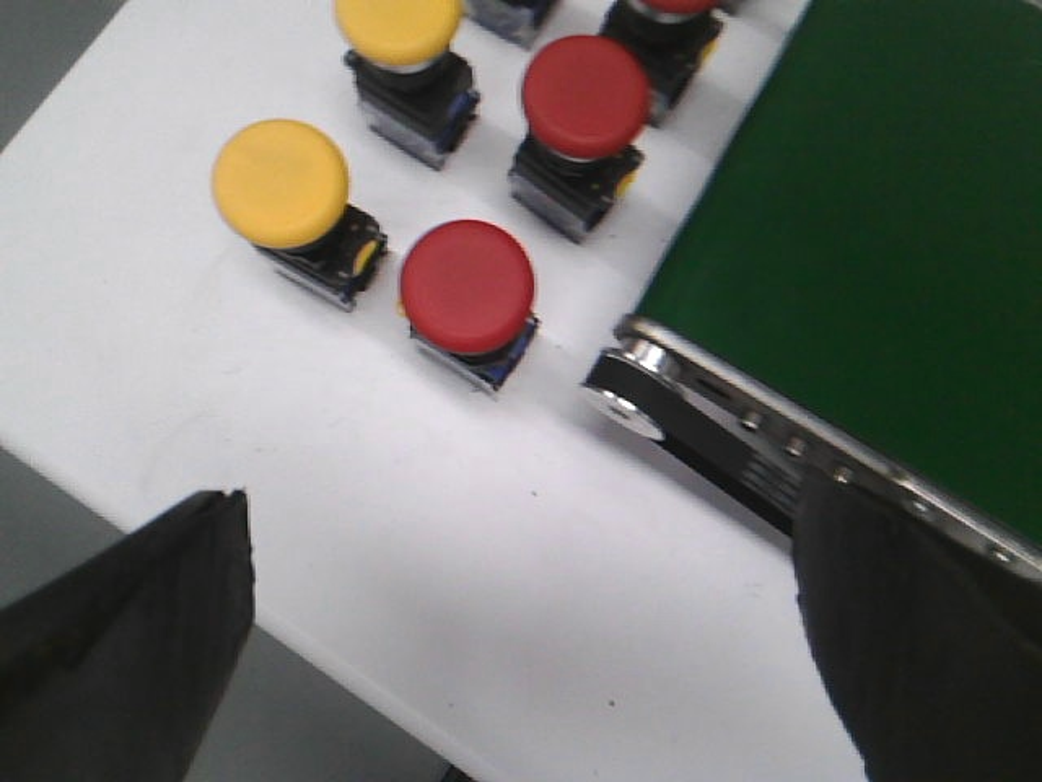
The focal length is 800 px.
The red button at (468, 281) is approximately 4 cm in width.
